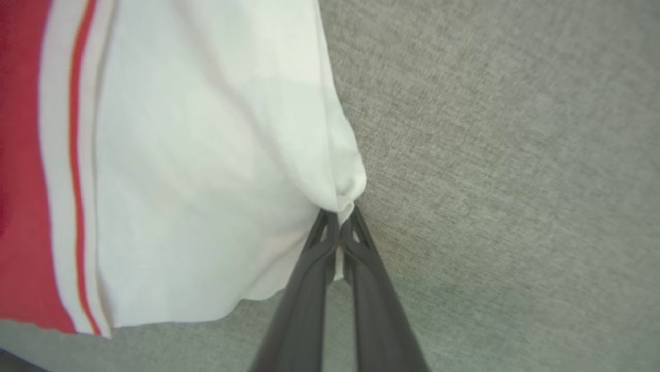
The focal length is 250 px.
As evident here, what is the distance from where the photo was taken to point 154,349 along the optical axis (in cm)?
11.3

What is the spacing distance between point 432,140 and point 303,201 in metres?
0.047

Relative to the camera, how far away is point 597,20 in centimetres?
7.3

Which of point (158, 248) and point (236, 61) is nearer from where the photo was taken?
point (236, 61)

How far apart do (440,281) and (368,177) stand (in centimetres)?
4.9

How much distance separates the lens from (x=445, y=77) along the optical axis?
7.8 centimetres

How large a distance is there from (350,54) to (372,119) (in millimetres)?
21

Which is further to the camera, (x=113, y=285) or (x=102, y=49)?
(x=113, y=285)

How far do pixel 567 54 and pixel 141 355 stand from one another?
207 mm

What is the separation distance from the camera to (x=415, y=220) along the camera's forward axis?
8.9cm

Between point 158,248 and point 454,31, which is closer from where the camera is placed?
point 454,31

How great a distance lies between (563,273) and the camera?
9.2cm

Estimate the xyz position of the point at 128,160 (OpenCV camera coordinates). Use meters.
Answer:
(-0.070, -0.008, 0.087)

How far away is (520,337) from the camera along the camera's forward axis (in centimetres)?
9.9

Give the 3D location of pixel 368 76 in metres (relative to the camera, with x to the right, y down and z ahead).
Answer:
(0.012, -0.033, 0.079)

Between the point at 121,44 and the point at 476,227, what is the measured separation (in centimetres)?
13.3

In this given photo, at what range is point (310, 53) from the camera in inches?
3.01

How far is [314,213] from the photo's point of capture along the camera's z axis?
0.088 m

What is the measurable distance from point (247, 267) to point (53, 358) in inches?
5.14

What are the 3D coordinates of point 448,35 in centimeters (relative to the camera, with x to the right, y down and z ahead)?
(3.6, -4.5, 7.6)

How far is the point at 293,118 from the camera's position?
7.9cm
